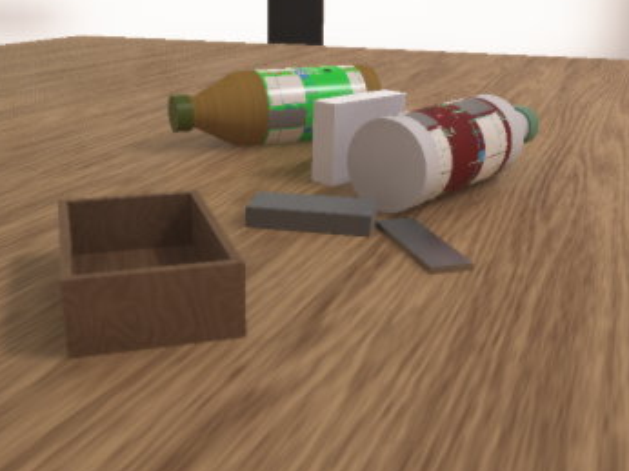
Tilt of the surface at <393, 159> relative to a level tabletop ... 90°
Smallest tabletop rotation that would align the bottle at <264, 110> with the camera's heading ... 64°
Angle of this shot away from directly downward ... 71°
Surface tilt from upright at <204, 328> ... 0°
